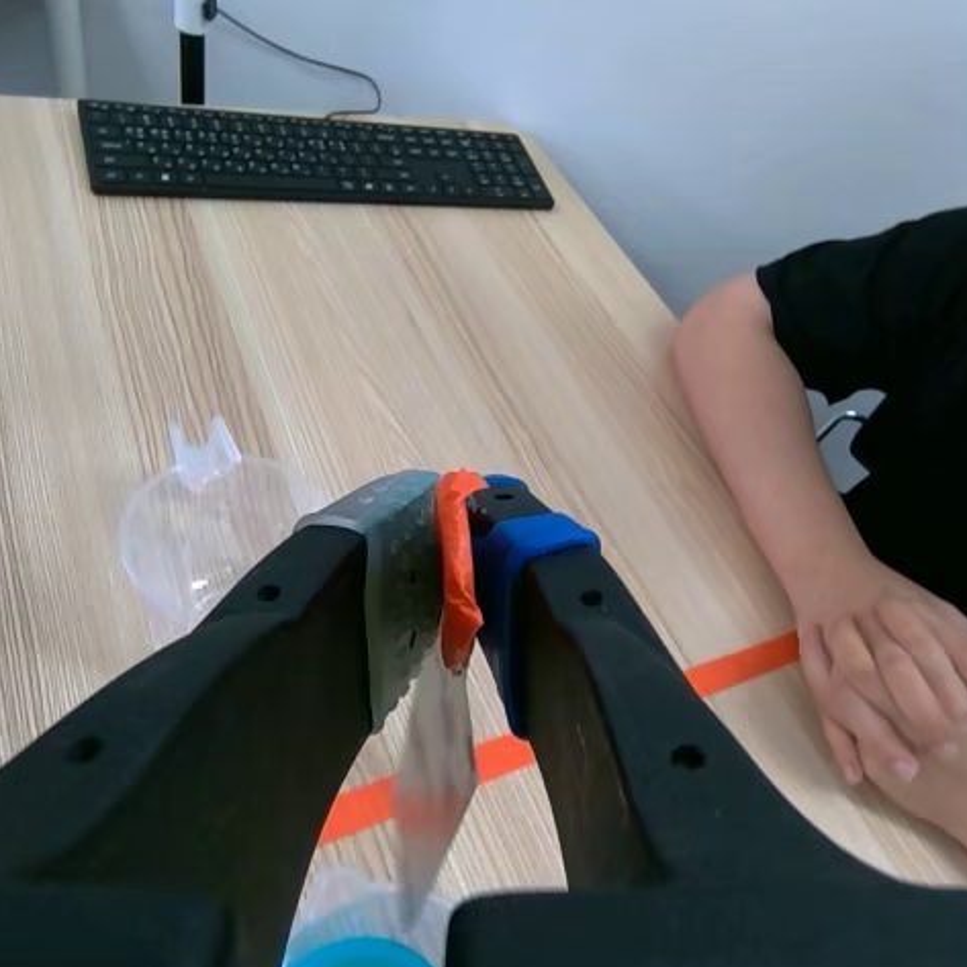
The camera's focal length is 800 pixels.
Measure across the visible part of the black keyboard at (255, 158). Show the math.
Real size ≈ 41.0 cm
Edge pixels: (85, 146), (542, 180)
Size in pixels = √((542 - 85)² + (180 - 146)²) = 458 px
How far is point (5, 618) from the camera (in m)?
0.396
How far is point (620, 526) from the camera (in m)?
0.559
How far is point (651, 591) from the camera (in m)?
0.530
